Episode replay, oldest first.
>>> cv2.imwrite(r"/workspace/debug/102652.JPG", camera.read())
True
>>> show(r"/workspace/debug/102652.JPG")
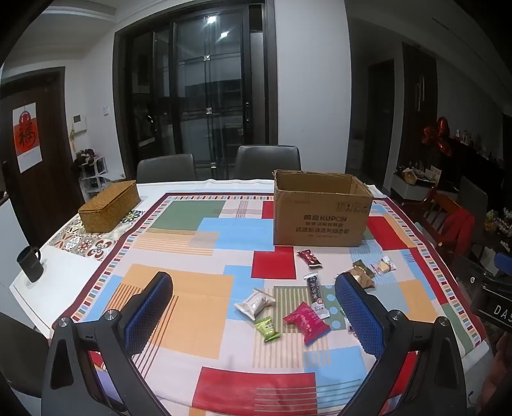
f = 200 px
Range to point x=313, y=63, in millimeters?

~1098 millimeters

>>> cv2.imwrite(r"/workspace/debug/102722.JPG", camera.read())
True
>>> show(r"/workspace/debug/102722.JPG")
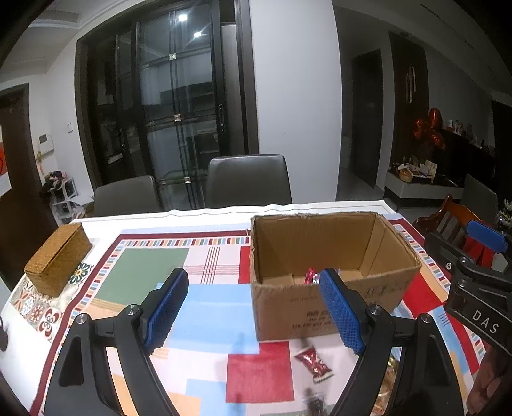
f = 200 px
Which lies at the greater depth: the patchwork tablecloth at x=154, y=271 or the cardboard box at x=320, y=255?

the patchwork tablecloth

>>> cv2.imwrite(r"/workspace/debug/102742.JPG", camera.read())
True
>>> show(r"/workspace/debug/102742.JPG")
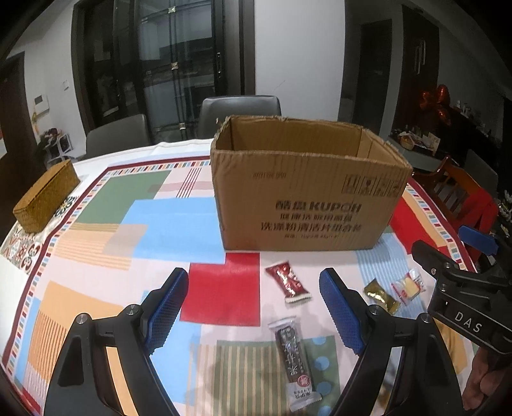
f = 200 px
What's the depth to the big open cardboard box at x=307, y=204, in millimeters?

~209 millimeters

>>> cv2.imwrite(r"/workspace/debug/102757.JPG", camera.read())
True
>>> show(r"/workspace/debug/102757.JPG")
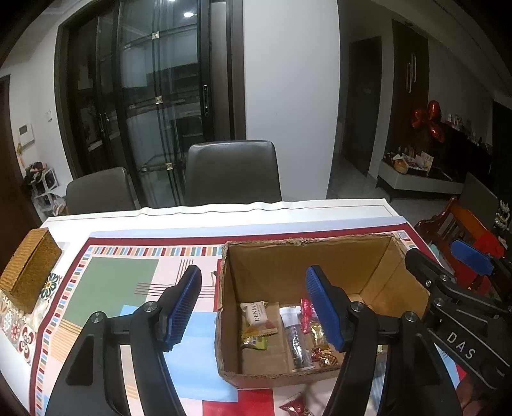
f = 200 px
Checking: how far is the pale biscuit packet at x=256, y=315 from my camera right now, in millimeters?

~252 millimeters

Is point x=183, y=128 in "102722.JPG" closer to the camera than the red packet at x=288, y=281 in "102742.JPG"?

no

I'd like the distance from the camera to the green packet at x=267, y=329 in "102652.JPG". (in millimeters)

~284 millimeters

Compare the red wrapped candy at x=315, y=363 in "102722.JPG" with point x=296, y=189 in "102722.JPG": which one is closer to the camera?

the red wrapped candy at x=315, y=363 in "102722.JPG"

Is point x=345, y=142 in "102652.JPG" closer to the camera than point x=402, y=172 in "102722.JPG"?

yes

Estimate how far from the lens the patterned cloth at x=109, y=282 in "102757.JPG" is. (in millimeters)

~331 millimeters

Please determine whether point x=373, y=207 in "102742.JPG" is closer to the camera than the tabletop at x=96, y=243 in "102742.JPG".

yes

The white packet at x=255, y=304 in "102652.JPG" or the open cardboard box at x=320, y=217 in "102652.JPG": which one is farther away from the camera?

the open cardboard box

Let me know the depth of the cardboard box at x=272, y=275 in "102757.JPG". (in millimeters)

~251 millimeters

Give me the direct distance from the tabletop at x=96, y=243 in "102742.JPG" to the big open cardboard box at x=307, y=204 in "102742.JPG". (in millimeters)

~367 millimeters

